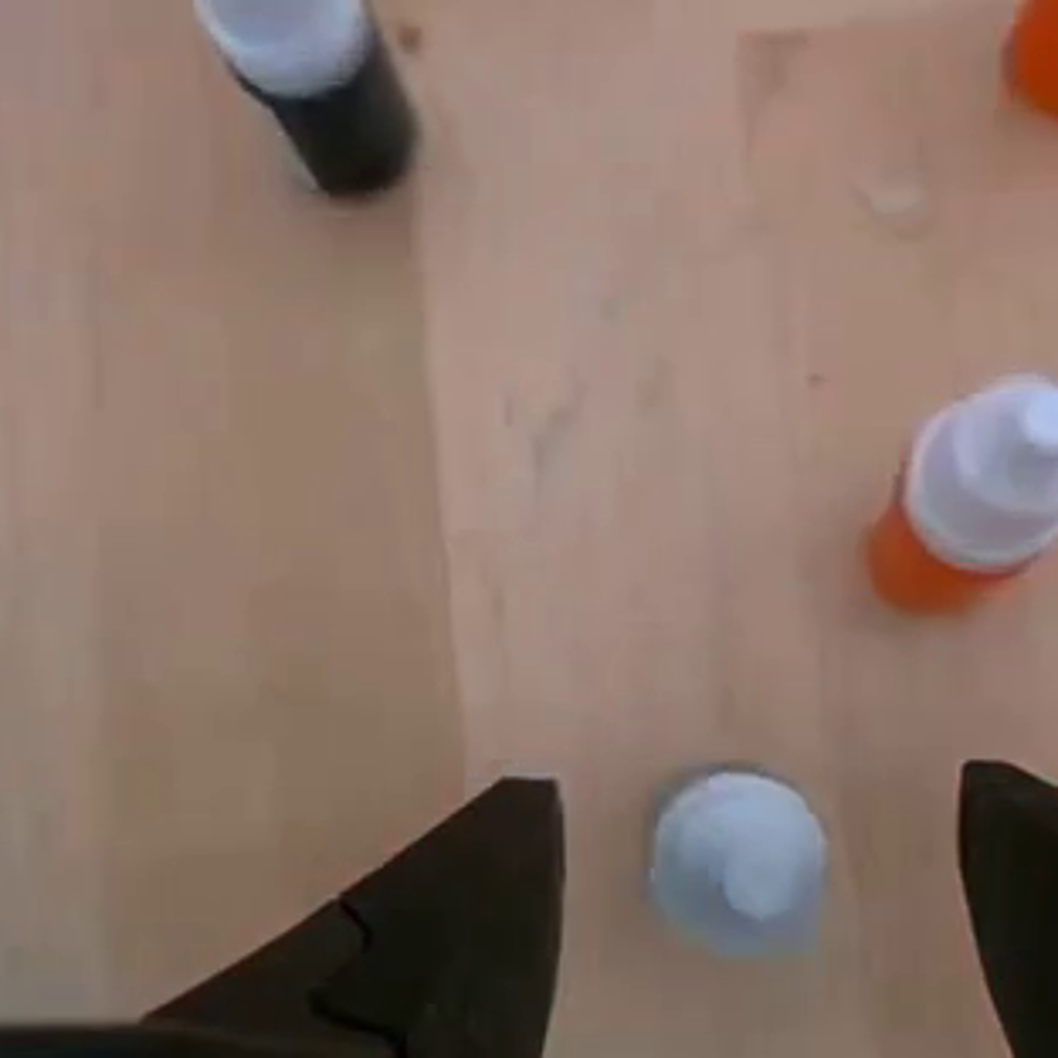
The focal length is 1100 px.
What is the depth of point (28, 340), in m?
0.151
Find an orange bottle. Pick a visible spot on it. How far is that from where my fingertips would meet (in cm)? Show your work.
Where the fingertips would meet: pixel (767, 803), depth ≈ 10.9 cm
Orange bottle: pixel (998, 476), depth ≈ 10.1 cm
Ahead = object depth - fingertip depth = 10.1 - 10.9 = -0.8 cm
Right of the fingertips ≈ 2.1 cm
Down from the fingertips ≈ -3.1 cm
Total distance = sqrt(ahead^2 + right^2 + down^2) = sqrt((-0.8)^2 + 2.1^2 + (-3.1)^2) = 3.8 cm
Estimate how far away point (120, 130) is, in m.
0.156
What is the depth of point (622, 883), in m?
0.136
